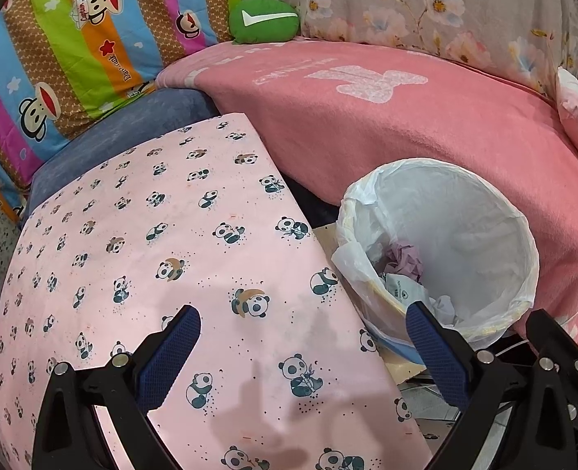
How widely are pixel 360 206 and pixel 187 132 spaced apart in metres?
0.400

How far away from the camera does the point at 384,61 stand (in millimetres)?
576

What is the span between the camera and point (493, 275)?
0.265 m

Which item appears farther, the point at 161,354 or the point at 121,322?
the point at 121,322

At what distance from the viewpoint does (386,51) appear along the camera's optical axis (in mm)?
679

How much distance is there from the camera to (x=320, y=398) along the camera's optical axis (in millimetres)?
159

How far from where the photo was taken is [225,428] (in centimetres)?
14.8

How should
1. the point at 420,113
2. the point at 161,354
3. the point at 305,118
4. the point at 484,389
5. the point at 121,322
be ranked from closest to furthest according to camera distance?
the point at 484,389 < the point at 161,354 < the point at 121,322 < the point at 420,113 < the point at 305,118

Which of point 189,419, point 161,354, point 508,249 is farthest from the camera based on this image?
point 508,249

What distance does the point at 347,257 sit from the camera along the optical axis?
21.8 cm

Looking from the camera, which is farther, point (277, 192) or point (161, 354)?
point (277, 192)

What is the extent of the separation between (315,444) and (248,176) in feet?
1.026

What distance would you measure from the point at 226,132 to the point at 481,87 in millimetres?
670

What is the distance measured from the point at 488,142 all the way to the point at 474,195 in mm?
103

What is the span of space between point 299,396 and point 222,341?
0.079 metres

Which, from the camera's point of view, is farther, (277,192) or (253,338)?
(277,192)

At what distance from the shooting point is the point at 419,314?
9.2cm

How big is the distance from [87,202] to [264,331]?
1.391 feet

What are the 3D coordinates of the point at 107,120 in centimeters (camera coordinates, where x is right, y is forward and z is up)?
(-73.2, 73.6, 45.0)

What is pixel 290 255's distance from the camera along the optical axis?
0.803ft

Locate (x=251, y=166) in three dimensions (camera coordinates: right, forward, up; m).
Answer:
(-0.054, 0.348, 0.097)

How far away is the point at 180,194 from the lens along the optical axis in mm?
329

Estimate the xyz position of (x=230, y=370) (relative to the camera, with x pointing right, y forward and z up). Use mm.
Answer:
(-48, 180, -109)
